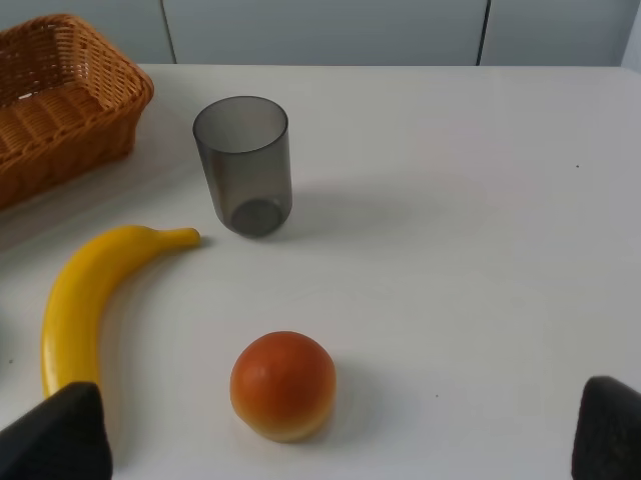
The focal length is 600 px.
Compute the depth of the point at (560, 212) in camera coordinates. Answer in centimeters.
Around 50.9 centimeters.
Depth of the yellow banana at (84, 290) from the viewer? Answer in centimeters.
Around 41.0 centimeters.
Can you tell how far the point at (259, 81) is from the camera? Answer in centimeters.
Around 65.2 centimeters.
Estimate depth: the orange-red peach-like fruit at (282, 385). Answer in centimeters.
Around 34.6 centimeters.
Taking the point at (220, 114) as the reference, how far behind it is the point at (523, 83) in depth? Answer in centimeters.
Around 15.9 centimeters.
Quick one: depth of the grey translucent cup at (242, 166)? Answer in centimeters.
Around 43.7 centimeters.
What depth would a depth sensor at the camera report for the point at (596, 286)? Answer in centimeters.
Around 45.7 centimeters.
